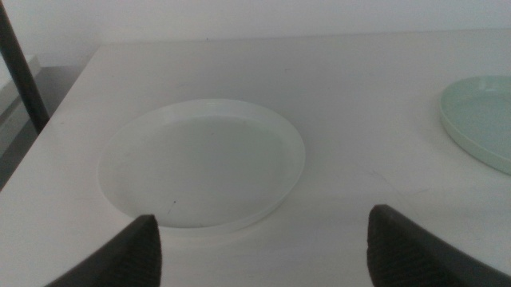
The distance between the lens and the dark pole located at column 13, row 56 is 36.2 centimeters.
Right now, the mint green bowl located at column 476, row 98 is 42.0 centimeters from the gripper tips.
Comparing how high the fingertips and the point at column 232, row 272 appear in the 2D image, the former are higher.
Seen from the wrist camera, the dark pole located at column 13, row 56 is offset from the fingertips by 24.6 centimeters to the left.
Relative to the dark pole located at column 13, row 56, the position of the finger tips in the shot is lower.
